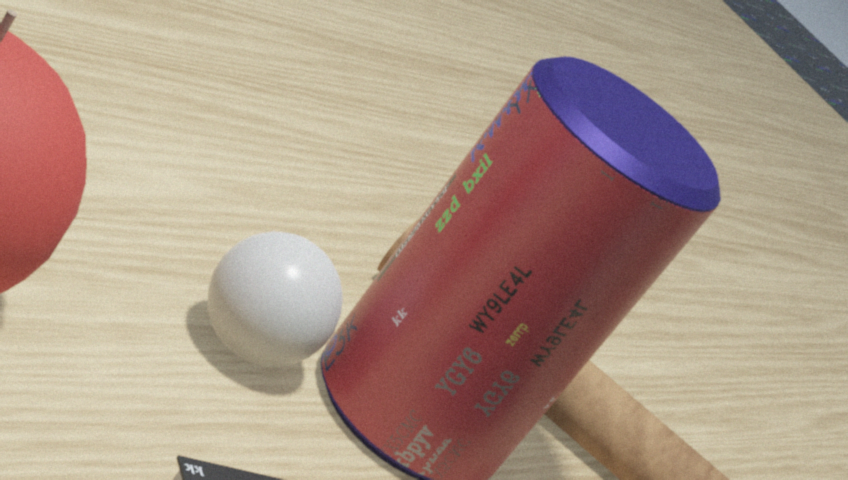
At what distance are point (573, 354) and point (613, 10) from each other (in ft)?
2.01

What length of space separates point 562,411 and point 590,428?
1.1 cm

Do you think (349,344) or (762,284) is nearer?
(349,344)

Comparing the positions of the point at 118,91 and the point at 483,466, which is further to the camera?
the point at 118,91

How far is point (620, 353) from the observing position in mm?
655

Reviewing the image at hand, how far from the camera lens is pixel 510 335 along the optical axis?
18.43 inches

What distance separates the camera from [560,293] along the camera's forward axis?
0.46 m

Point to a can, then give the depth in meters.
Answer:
(517, 272), 0.461 meters

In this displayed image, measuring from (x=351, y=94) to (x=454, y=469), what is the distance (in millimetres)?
247

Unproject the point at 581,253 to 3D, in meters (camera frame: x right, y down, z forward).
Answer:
(0.043, 0.004, 0.455)

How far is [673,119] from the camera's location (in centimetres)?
49.5

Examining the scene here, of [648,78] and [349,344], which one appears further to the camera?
[648,78]

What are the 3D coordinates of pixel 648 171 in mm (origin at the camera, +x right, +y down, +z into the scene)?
(60, -18, 447)

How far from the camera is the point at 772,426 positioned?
0.69 meters

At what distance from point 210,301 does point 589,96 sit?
0.12 meters

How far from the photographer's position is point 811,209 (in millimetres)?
969

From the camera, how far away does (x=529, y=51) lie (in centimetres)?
89.0

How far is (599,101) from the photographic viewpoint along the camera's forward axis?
466 mm
